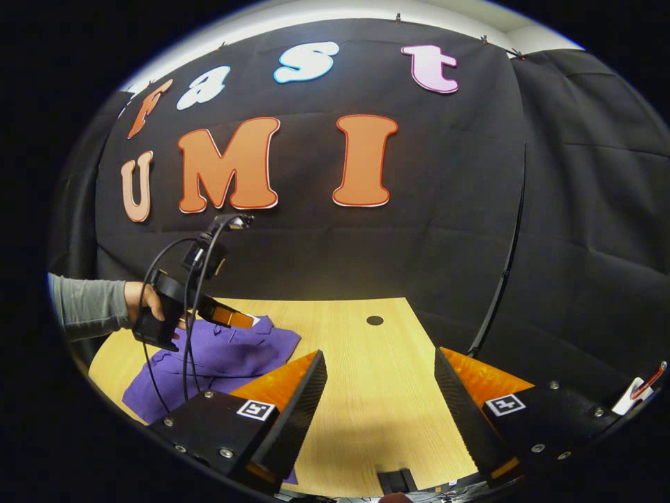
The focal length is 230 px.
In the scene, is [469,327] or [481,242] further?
[469,327]

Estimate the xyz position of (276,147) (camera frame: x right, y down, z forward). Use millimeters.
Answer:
(-173, -318, 539)

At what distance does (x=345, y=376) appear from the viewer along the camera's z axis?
442 mm

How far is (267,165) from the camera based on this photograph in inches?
22.08

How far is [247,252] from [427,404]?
68.6cm

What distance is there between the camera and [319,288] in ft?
2.553

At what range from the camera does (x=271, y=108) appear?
49.0 cm

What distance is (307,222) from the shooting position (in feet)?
2.123

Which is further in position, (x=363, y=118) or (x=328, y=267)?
(x=328, y=267)

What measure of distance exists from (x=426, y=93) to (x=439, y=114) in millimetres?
86

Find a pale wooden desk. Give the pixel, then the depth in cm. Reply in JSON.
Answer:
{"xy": [373, 391], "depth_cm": 38.8}

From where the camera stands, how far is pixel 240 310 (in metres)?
0.738

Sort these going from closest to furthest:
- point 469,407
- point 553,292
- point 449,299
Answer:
point 469,407 → point 553,292 → point 449,299

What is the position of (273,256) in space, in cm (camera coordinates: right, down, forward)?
(-20.0, 1.6, 70.2)

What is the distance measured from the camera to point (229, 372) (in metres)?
0.406

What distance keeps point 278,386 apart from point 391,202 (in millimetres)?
606

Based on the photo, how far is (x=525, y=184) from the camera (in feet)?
1.569

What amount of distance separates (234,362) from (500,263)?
91.3cm
